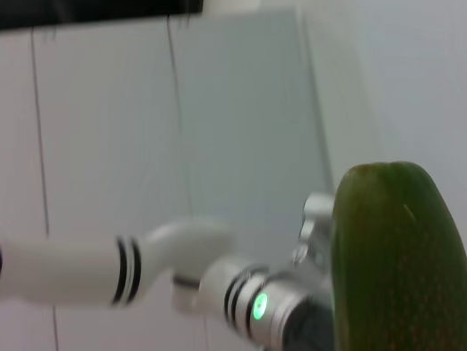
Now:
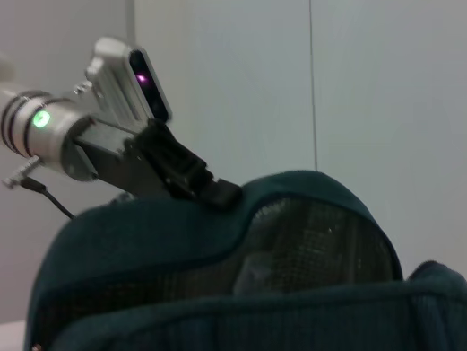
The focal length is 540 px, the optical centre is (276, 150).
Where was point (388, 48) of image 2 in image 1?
out of view
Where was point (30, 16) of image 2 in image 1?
[239, 158]
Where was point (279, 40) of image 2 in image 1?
out of view
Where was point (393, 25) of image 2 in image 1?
out of view
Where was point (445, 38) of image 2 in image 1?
out of view
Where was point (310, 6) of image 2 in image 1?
out of view
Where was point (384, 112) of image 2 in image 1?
out of view
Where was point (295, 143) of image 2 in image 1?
out of view
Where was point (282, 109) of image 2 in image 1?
out of view
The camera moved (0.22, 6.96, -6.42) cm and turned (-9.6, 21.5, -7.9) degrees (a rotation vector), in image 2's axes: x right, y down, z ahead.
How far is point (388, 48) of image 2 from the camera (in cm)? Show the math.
In image 1: out of view, so can't triangulate
Depth by eye ≈ 60.5 cm
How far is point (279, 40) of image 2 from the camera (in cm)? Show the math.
In image 1: out of view, so can't triangulate
Depth by eye ≈ 78.1 cm
